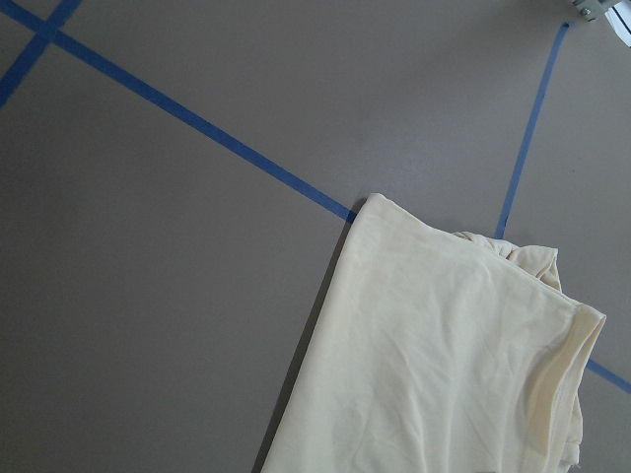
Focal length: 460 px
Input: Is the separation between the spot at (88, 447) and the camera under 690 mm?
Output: yes
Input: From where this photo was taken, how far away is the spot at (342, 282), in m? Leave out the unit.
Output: 0.364
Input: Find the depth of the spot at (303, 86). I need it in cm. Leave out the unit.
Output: 37.2
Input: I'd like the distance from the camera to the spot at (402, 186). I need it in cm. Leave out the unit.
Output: 40.1
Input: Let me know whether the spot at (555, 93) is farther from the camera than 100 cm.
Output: no
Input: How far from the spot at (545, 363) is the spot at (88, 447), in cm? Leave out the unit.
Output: 39.5
